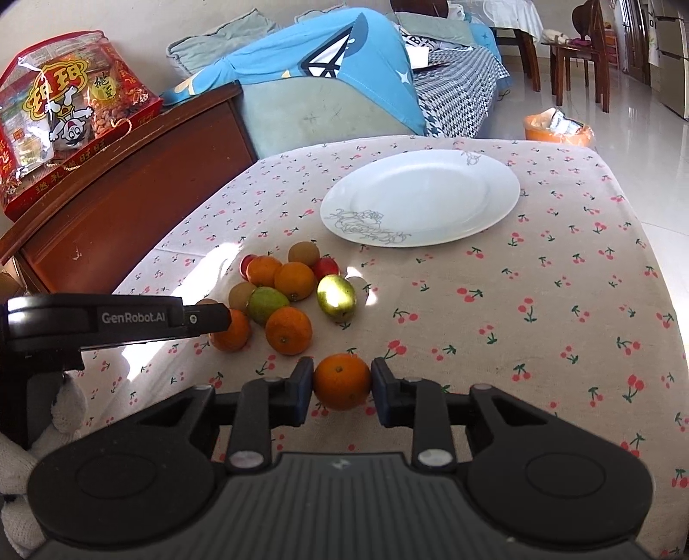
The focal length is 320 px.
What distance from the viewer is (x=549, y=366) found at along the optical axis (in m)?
0.153

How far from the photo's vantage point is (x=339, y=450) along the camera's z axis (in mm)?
157

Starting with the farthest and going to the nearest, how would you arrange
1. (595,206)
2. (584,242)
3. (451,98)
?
(451,98) > (595,206) > (584,242)

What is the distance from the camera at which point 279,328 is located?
0.676ft

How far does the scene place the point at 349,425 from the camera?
0.166 metres

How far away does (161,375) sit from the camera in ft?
0.766

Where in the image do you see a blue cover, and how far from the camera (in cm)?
[380,61], 37.2 cm

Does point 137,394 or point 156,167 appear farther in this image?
point 156,167

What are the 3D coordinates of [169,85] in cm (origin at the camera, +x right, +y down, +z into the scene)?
(-49.9, -60.0, 70.2)

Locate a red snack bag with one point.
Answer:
(65, 125)

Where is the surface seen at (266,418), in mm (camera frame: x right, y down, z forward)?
(-18, 31, 72)

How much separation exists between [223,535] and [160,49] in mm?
1088

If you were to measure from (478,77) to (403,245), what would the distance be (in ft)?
3.679

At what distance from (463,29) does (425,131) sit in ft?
5.081

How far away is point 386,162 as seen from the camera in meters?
0.383

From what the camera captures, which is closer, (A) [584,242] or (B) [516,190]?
(A) [584,242]

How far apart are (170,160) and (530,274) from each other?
50.2 cm

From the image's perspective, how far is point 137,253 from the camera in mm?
406

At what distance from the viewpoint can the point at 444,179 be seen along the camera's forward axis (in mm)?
329
